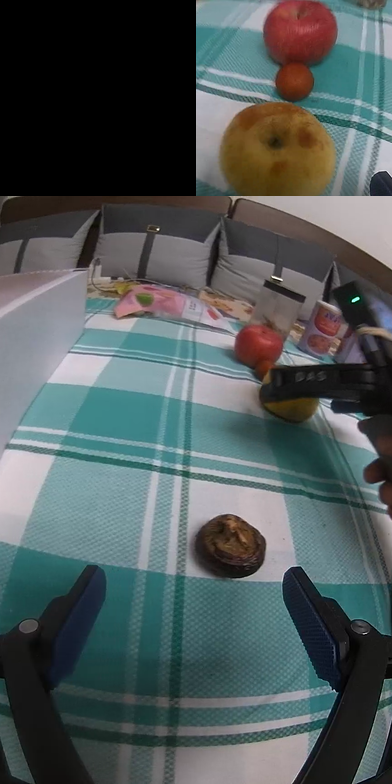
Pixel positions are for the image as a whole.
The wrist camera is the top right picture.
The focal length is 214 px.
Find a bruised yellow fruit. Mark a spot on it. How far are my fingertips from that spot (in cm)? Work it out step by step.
Where the fingertips would meet: pixel (280, 170), depth: about 12.9 cm
Bruised yellow fruit: pixel (277, 156), depth: about 10.0 cm
Forward = object depth - fingertip depth = 10.0 - 12.9 = -2.9 cm
Right of the fingertips: about -0.2 cm
Down from the fingertips: about -1.5 cm
Distance = sqrt(forward^2 + right^2 + down^2) = sqrt((-2.9)^2 + (-0.2)^2 + (-1.5)^2) = 3.3 cm
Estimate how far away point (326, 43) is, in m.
0.168
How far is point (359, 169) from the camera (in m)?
0.141
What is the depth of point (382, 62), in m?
0.198
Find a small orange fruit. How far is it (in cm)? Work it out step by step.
Position in the image: (294, 82)
Edge pixels: (274, 82), (313, 82)
Span in pixels = 313 - 274 = 39 px
Real span: about 3.1 cm
Distance from the camera = focal length * real span / span in pixels = 214 * 3.1 / 39 = 17.0 cm
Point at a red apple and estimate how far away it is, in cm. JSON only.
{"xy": [300, 31], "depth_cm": 16.2}
